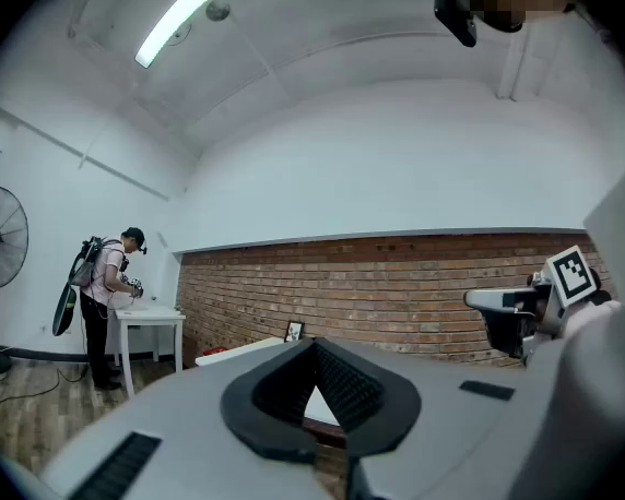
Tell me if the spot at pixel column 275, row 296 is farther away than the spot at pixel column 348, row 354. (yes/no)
Yes
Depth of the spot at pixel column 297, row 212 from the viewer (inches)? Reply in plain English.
From the lens, the spot at pixel column 297, row 212 is about 43.2 in away.
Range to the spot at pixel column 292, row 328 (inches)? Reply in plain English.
The distance from the camera to the spot at pixel column 292, row 328 is 39.9 in.
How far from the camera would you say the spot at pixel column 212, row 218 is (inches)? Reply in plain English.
From the lens, the spot at pixel column 212, row 218 is about 59.4 in away.
